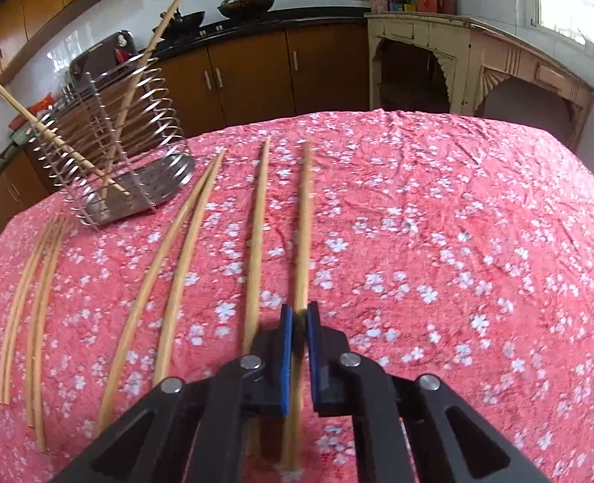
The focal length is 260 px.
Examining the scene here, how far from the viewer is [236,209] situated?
0.187 m

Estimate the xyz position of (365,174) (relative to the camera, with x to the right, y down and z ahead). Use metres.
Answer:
(0.056, -0.056, 0.202)

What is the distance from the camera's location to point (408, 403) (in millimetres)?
63

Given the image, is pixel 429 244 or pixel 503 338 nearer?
pixel 503 338

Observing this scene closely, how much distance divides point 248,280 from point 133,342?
0.083m

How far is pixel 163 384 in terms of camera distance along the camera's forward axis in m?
0.062

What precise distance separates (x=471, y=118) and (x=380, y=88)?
33.47 inches

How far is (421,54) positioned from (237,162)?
135.8 centimetres

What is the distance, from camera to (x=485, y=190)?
18.0 centimetres

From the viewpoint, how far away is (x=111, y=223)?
0.660ft

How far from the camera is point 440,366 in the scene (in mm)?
99

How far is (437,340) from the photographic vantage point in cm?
10.8

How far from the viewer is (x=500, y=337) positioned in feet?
0.329

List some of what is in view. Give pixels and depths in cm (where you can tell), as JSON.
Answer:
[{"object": "wire holder", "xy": [125, 160]}, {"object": "counter", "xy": [467, 226], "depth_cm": 15.3}]

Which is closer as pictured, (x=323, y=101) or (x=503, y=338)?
(x=503, y=338)

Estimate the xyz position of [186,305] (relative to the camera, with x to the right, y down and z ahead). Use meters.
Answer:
(-0.065, 0.037, 0.137)

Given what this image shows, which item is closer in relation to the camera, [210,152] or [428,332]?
[428,332]

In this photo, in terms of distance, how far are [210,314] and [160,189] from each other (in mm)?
134
